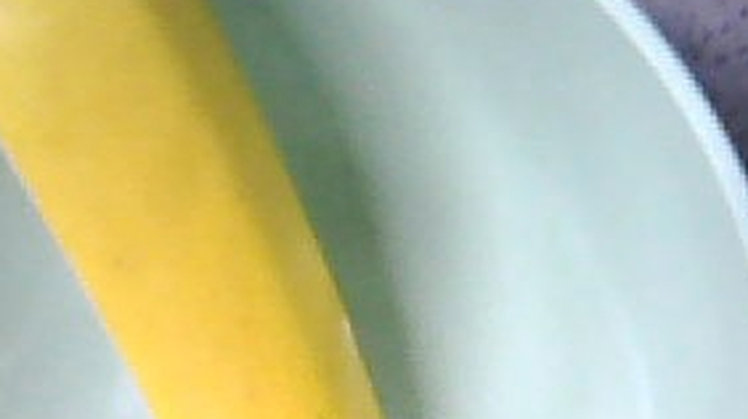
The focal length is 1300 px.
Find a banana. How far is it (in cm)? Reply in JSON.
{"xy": [72, 19], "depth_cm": 19.3}
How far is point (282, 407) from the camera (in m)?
0.228
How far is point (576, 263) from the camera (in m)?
0.245
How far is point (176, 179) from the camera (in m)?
0.210
